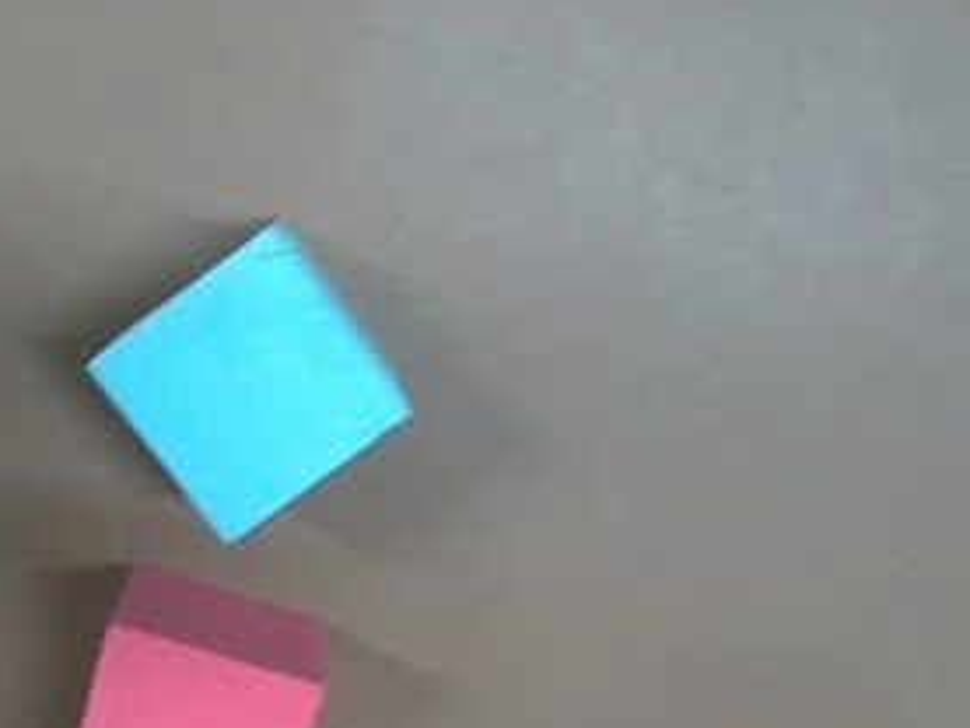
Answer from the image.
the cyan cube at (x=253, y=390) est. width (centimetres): 6.1
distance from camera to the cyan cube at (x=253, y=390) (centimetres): 34.0
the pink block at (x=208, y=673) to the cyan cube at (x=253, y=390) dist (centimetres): 7.7
